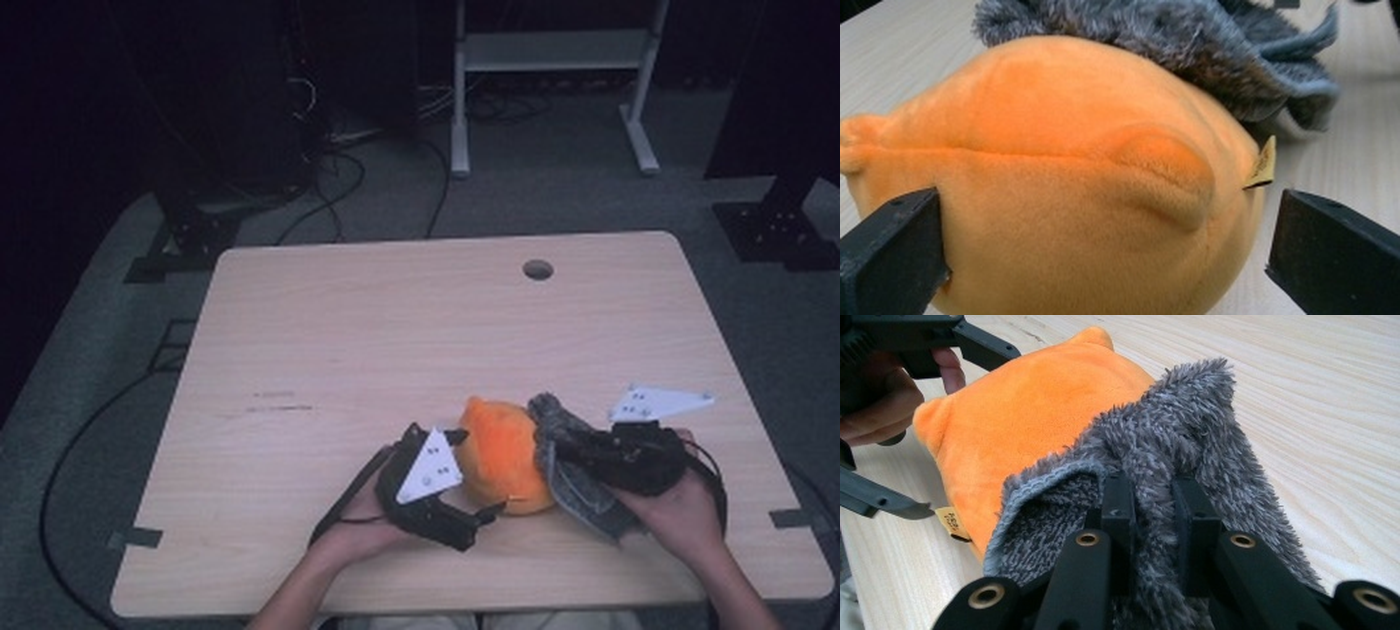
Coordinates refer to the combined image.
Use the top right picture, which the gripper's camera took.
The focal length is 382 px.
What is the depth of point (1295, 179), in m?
0.199
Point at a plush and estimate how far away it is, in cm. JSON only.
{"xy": [1052, 208], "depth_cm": 7.9}
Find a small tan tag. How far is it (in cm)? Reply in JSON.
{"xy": [1260, 164], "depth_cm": 10.1}
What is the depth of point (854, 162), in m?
0.097
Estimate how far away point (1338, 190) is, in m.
0.191
